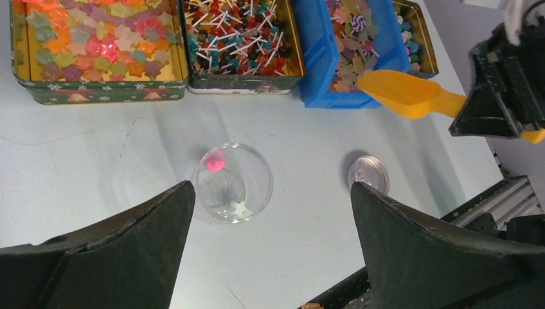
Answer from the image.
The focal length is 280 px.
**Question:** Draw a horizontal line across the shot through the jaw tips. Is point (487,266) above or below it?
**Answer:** In the shot, point (487,266) is below the jaw tips.

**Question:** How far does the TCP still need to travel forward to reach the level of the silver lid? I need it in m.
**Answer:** The gripper's remaining advance to be level with the silver lid is 0.206 metres.

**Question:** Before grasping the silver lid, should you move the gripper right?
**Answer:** Yes.

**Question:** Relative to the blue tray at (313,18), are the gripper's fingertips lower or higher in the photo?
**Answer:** The gripper's fingertips are lower in the photo.

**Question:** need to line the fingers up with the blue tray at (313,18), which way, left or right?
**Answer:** Measured against the claw, the blue tray lies right.

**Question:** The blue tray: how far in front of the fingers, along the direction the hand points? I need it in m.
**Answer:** The approach-axis offset between the TCP and the blue tray is 0.337 metres.

